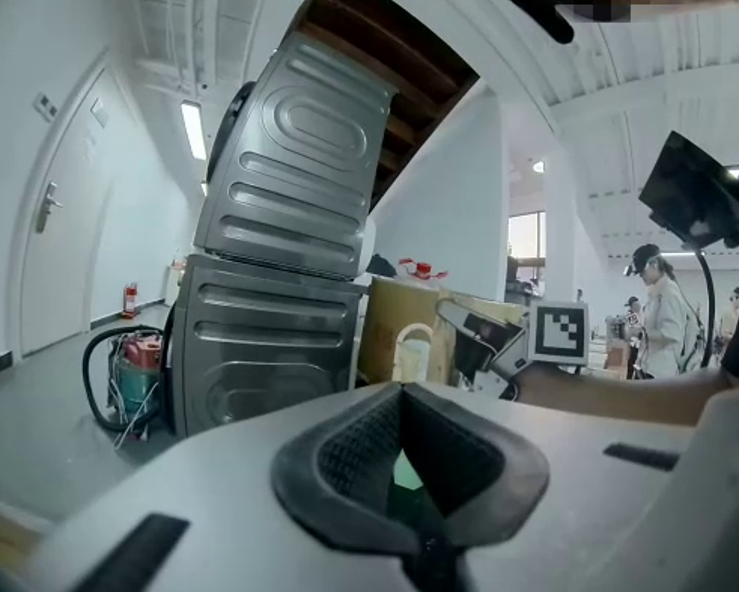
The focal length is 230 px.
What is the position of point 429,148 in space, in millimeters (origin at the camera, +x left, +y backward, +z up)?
(-493, -1685, 1281)

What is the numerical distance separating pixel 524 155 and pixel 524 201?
4.975 ft

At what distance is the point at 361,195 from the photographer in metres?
0.708

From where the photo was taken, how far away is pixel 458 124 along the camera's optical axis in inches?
56.42

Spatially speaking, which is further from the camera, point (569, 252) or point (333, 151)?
point (569, 252)

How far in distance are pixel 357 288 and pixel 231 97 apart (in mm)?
2233

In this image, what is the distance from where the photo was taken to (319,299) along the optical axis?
26.48 inches

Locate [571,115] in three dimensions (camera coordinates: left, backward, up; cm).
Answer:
(-163.5, -109.6, 150.3)

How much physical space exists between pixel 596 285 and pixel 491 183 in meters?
5.828

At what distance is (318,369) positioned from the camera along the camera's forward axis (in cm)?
68.8

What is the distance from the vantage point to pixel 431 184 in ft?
5.359

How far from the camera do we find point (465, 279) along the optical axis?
1.284 metres

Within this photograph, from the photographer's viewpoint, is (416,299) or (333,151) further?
(416,299)

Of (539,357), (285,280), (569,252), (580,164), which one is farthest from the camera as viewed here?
(580,164)

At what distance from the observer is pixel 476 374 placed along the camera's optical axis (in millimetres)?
246

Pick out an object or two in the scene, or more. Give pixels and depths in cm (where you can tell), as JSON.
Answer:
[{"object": "grey ribbed metal cabinet", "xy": [283, 286], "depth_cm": 61.5}, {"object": "pale cup", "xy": [411, 354]}, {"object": "cardboard box", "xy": [378, 315], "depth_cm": 101.3}]

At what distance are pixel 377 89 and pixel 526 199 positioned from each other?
335.8cm

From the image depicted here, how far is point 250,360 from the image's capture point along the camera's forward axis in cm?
58.4
